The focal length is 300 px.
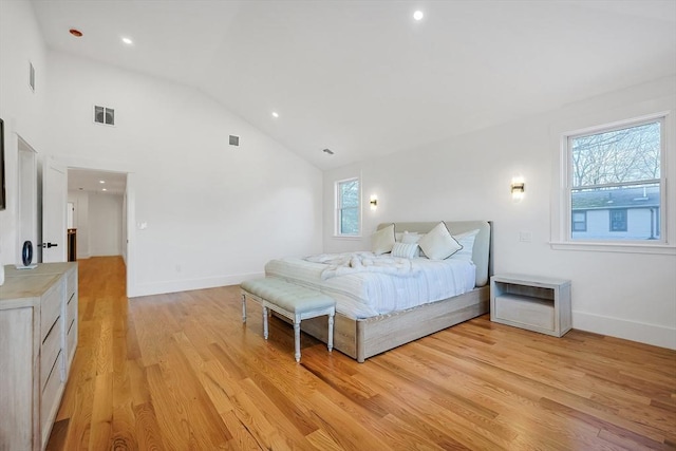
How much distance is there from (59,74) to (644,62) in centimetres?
717

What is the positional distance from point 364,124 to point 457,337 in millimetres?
3482

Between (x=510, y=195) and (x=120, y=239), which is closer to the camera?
(x=510, y=195)

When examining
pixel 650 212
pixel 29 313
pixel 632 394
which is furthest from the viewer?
pixel 650 212

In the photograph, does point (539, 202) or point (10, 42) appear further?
point (539, 202)

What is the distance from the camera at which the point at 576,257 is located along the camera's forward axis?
3387mm

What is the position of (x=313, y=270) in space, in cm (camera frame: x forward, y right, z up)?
(322, -27, -49)

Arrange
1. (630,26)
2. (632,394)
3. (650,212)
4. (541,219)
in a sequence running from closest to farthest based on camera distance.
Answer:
1. (632,394)
2. (630,26)
3. (650,212)
4. (541,219)

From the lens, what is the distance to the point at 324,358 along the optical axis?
2.67 meters

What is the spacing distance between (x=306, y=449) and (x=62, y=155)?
211 inches

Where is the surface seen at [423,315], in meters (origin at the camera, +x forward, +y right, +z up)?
(3.12, 0.89, -0.94)

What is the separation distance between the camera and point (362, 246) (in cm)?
627

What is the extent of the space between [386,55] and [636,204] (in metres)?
3.09

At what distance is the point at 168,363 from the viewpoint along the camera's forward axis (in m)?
2.56

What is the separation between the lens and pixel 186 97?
17.9 ft

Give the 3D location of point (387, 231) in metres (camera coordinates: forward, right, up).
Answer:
(5.09, 0.84, -0.11)

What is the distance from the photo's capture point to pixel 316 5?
3178 mm

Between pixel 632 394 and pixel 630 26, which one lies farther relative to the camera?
pixel 630 26

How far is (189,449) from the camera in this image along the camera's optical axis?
5.11 ft

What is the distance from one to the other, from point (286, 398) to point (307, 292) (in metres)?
1.05

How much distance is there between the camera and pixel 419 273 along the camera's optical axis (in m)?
3.14

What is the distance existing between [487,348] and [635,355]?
49.4 inches

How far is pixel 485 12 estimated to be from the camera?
2.66 meters
